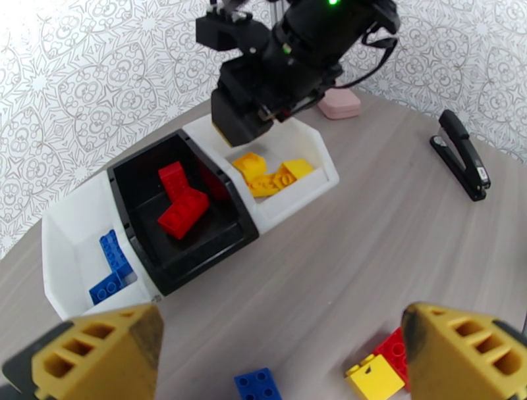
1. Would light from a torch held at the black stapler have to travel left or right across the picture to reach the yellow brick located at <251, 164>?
left
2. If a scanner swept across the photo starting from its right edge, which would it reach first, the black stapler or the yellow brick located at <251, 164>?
the black stapler
